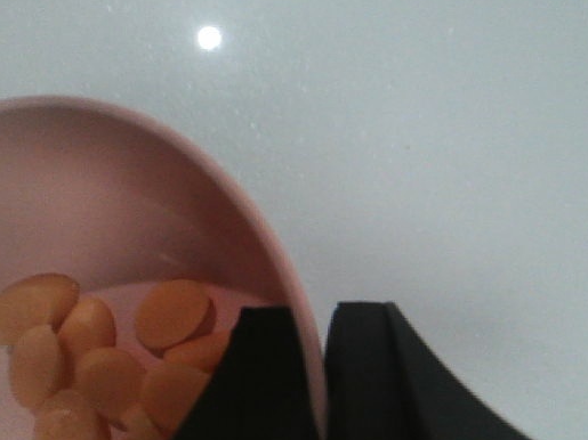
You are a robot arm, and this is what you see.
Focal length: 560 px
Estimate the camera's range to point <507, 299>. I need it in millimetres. 181 millimetres
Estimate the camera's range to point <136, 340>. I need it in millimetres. 159 millimetres
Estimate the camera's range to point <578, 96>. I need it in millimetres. 192 millimetres
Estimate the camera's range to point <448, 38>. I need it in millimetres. 199 millimetres
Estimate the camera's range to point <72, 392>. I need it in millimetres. 151 millimetres
